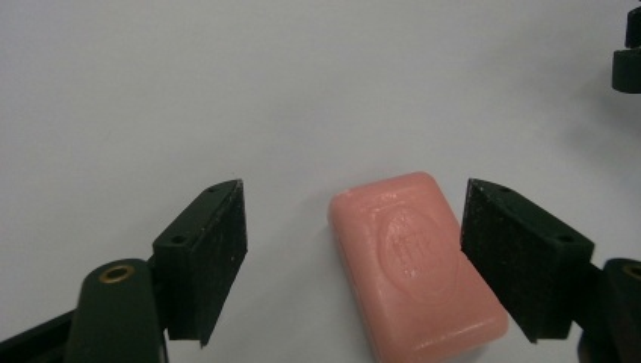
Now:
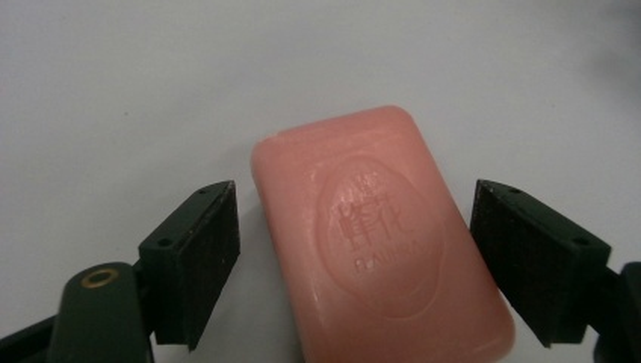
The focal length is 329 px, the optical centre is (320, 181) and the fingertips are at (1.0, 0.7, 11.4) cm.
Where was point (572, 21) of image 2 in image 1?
[548, 104]
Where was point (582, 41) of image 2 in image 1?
[555, 118]
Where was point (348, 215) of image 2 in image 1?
[397, 242]
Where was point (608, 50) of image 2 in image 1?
[577, 125]
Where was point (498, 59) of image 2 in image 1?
[493, 134]
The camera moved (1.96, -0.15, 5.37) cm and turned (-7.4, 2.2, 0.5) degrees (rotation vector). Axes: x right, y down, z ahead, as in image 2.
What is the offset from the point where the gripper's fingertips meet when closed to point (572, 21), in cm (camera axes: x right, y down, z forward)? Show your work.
In image 1: (548, 104)
Lens distortion: small
Corrected for the turn = (548, 104) rotated by (7.4, -2.2, -0.5) degrees = (537, 58)
Disparity in y = 58 − 21 = 37 px
Pixels from centre = 58 − 181 = -123 px
Depth = (focal length × move down − pixels from centre × move ahead) ÷ disparity = (329 × (-0.15) − (-123) × 5.37) ÷ 37 = (-49.35 − (-660.51)) ÷ 37 = 611.16 ÷ 37 = 16.5 cm
Right of the camera = (x − centre x) × depth ÷ focal length = (572 − 320) × 16.5 ÷ 329 = 12.6 cm
Down from the camera = (y − centre y) × depth ÷ focal length = (21 − 181) × 16.5 ÷ 329 = -8.0 cm
From the fingertips = (right, down, depth) − fingertips = (12.6, -8.0, 16.5) − (1.0, 0.7, 11.4) = (11.6, -8.7, 5.1) cm
If I closed now, would that point be between the fingertips? no
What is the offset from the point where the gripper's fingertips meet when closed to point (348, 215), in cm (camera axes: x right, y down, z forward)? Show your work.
In image 1: (397, 242)
Lens distortion: small
Corrected for the turn = (397, 242) rotated by (7.4, -2.2, -0.5) degrees = (383, 198)
Disparity in x = 383 − 348 = 35 px
Pixels from centre = 383 − 320 = 63 px
Depth = (focal length × move right − pixels from centre × move ahead) ÷ disparity = (329 × 1.96 − 63 × 5.37) ÷ 35 = (644.84 − 338.31) ÷ 35 = 306.53 ÷ 35 = 8.8 cm
Right of the camera = (x − centre x) × depth ÷ focal length = (348 − 320) × 8.8 ÷ 329 = 0.7 cm
Down from the camera = (y − centre y) × depth ÷ focal length = (215 − 181) × 8.8 ÷ 329 = 0.9 cm
From the fingertips = (right, down, depth) − fingertips = (0.7, 0.9, 8.8) − (1.0, 0.7, 11.4) = (-0.3, 0.2, -2.6) cm
If I closed now, would that point be between the fingertips? maybe
